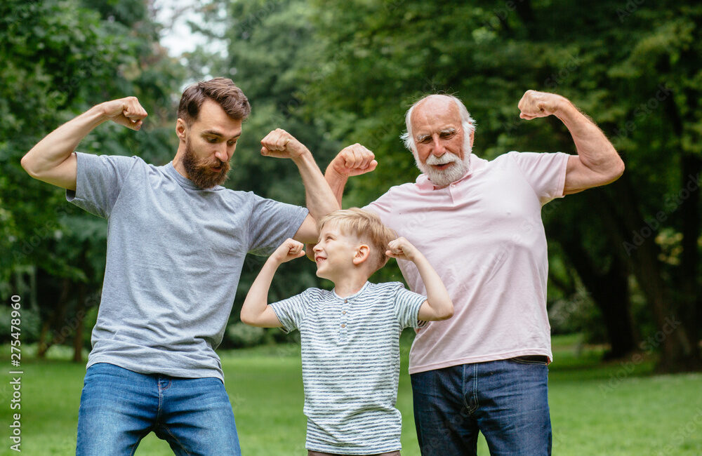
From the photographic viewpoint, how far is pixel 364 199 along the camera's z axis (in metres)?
19.2

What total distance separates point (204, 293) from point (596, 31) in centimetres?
1287

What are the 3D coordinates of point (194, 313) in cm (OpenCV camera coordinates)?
(-61, 33, 299)

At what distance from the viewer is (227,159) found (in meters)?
3.17

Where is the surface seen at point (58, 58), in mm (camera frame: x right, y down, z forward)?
(-3369, -1953, 8922)

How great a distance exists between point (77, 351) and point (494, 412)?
2588cm

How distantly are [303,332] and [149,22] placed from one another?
1998cm

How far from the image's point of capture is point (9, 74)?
32.5ft

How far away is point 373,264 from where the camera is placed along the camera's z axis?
3.32 metres

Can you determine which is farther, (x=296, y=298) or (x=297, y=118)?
(x=297, y=118)

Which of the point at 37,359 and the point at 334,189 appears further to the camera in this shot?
the point at 37,359

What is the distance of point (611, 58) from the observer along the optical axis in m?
13.9

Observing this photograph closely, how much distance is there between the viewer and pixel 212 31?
95.2 feet

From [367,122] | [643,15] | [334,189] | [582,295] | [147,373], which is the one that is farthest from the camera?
[582,295]

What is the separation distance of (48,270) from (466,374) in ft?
45.8

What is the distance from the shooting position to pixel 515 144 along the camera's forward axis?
14.7 m

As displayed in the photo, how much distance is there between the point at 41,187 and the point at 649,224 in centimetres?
1202

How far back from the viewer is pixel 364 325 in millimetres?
3100

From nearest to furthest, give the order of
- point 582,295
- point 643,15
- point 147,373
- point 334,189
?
point 147,373
point 334,189
point 643,15
point 582,295

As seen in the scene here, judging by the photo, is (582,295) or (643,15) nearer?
(643,15)

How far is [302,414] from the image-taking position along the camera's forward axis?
1206 cm

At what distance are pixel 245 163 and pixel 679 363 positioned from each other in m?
16.9

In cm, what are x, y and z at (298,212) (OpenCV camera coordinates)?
(-23, -7, 346)
